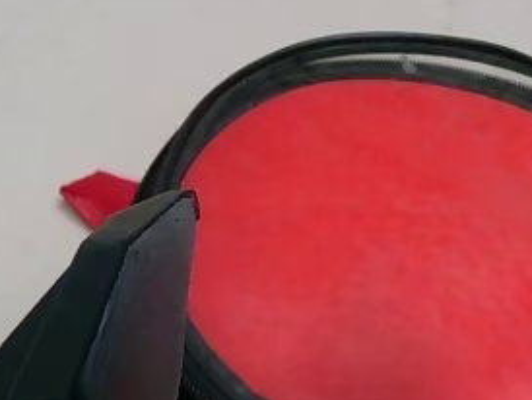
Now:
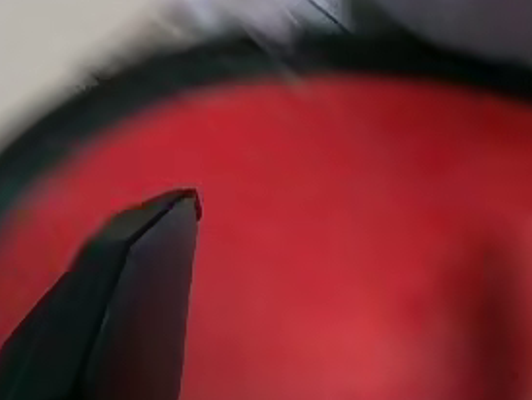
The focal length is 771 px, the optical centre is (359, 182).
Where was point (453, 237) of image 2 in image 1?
[467, 180]
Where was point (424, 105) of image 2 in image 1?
[456, 109]
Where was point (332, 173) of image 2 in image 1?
[398, 140]
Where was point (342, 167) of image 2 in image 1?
[404, 138]
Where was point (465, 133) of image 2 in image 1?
[480, 126]
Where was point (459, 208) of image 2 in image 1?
[472, 166]
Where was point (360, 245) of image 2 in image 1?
[411, 179]
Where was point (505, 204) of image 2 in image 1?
[501, 166]
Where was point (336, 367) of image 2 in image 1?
[393, 236]
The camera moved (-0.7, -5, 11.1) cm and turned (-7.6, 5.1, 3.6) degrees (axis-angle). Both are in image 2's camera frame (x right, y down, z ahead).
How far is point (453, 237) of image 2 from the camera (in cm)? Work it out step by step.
Match in image 1: (467, 180)
Lens distortion: small
Corrected for the turn = (467, 180) rotated by (7.6, -5.1, -3.6) degrees = (395, 73)
Disparity in y = 73 - 237 = -164 px
Pixels from centre = 73 - 182 = -109 px
Depth = (focal length * move down - pixels from centre * move ahead) / disparity = (771 * (-5) - (-109) * 11.1) / (-164) = (-3855 - (-1209.9)) / (-164) = -2645.1 / (-164) = 16.1 cm
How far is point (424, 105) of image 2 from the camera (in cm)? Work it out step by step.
Match in image 1: (456, 109)
Lens distortion: small
Corrected for the turn = (456, 109) rotated by (7.6, -5.1, -3.6) degrees = (380, 1)
Disparity in y = 1 - 105 = -104 px
Pixels from centre = 1 - 182 = -181 px
Depth = (focal length * move down - pixels from centre * move ahead) / disparity = (771 * (-5) - (-181) * 11.1) / (-104) = (-3855 - (-2009.1)) / (-104) = -1845.9 / (-104) = 17.7 cm
